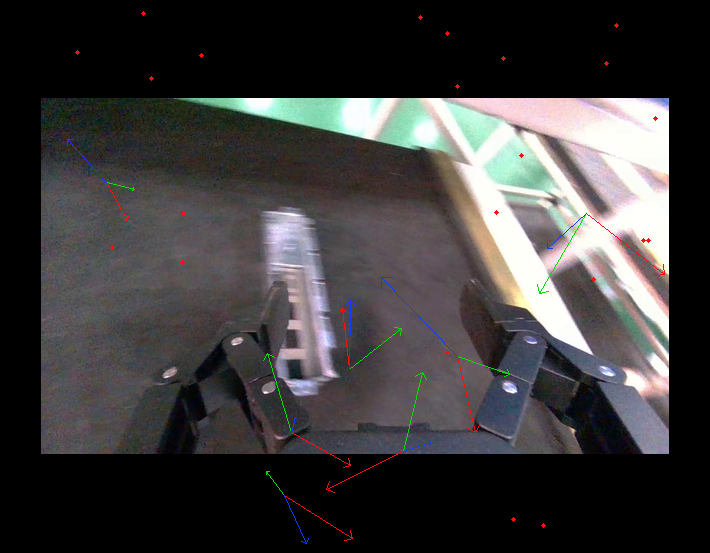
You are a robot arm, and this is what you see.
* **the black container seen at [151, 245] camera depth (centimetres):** 20
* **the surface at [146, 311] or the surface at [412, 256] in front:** surface at [146, 311]
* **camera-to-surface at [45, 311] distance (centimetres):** 16
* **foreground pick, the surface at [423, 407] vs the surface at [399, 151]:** surface at [423, 407]
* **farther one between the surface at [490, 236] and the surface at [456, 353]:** surface at [490, 236]
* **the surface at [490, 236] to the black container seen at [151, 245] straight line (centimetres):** 33
